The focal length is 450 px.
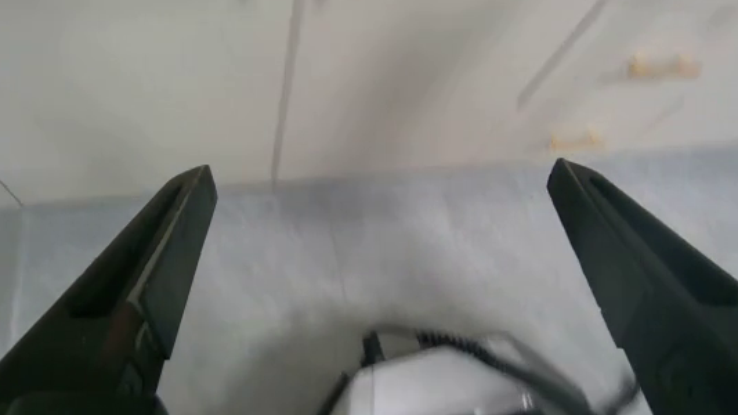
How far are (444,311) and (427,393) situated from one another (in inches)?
10.31

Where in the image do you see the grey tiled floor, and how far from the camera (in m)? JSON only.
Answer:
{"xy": [366, 262], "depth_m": 0.906}

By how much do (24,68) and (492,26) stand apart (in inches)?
21.27

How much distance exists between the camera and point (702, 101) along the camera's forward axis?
0.95 meters

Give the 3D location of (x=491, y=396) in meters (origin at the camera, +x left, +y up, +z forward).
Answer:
(-0.180, -0.280, 0.676)

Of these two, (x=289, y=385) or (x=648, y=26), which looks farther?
(x=289, y=385)

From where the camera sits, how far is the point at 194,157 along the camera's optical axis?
66.2 centimetres

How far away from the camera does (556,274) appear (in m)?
1.01

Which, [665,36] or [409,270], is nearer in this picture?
[665,36]

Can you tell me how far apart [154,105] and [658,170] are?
127.5 cm

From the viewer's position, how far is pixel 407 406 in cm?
63.8

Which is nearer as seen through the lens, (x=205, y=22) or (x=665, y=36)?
(x=205, y=22)

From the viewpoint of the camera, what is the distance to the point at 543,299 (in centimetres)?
97.4

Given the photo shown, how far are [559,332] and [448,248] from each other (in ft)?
0.93

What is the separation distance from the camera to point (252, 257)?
0.85 meters

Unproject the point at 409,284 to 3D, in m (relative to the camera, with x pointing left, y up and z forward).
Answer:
(-0.079, -0.154, 0.908)

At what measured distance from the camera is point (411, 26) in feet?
1.77

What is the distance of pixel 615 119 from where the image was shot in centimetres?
92.8
